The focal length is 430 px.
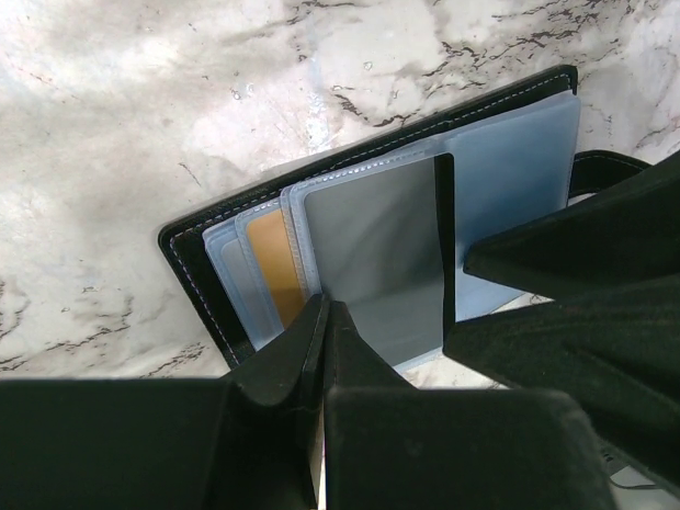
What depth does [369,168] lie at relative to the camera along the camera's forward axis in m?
0.14

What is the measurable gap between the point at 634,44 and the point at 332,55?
0.13m

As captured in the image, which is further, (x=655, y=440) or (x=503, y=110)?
(x=503, y=110)

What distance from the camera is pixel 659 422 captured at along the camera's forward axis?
0.373 feet

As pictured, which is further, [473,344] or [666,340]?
[473,344]

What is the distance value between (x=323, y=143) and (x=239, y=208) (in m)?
0.03

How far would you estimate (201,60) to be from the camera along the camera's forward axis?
11.2 cm

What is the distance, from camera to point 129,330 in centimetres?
13.8

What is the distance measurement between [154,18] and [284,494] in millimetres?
108

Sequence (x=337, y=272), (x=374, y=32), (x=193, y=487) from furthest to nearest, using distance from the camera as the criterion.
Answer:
(x=337, y=272)
(x=374, y=32)
(x=193, y=487)

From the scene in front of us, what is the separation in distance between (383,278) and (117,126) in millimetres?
97

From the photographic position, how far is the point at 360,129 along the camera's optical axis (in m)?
0.14

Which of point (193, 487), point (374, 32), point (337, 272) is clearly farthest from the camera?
point (337, 272)

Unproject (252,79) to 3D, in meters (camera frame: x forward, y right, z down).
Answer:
(0.119, -0.024, -0.049)

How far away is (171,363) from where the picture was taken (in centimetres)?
15.0

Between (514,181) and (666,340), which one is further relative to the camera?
(514,181)

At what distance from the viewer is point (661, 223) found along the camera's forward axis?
13.9 centimetres

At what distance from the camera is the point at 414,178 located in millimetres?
145

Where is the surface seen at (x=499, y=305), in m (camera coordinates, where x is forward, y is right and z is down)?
(0.194, 0.073, 0.023)

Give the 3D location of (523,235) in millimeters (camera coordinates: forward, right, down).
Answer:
(161, 69, -7)

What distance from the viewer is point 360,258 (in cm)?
15.0

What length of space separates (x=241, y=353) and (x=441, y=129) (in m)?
0.10
